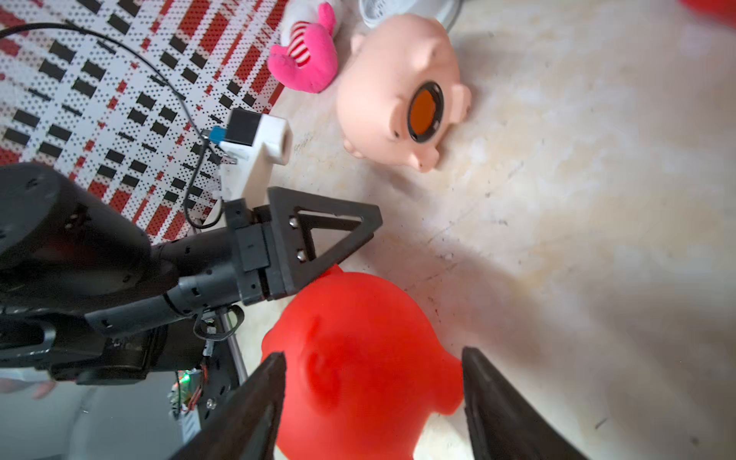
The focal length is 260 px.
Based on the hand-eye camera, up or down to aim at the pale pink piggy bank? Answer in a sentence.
Judging by the wrist camera, the tool tip reaches alignment with the pale pink piggy bank by moving up.
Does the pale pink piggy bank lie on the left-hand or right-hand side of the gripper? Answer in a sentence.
For alignment with the pale pink piggy bank, the direction of travel is right.
